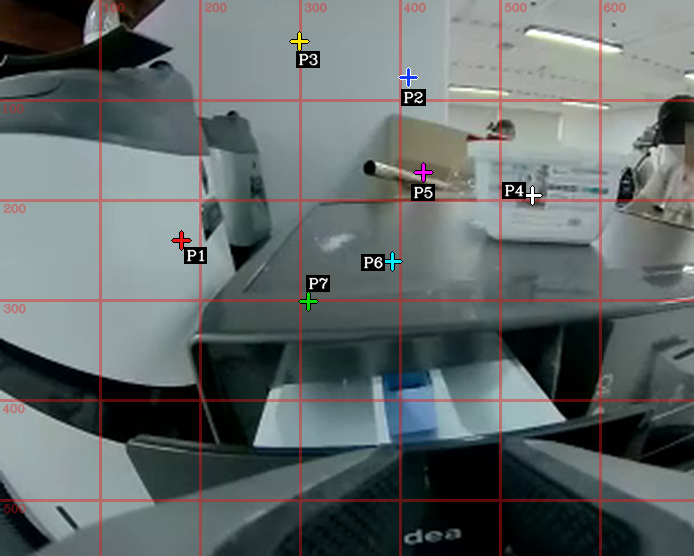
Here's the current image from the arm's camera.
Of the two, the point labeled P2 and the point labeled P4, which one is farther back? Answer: Of the point labeled P2 and the point labeled P4, the one farther from the camera is the point labeled P2.
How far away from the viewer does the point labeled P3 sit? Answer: Looking through the camera, the point labeled P3 is about 131.3 cm away.
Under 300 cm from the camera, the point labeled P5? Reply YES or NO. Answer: YES
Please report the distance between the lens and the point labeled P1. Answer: The z-distance from the camera to the point labeled P1 is 44.3 cm.
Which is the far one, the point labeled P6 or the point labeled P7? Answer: Of the point labeled P6 and the point labeled P7, the one farther from the camera is the point labeled P6.
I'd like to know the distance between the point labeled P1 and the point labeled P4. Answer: The point labeled P1 and the point labeled P4 are 41.9 cm apart.
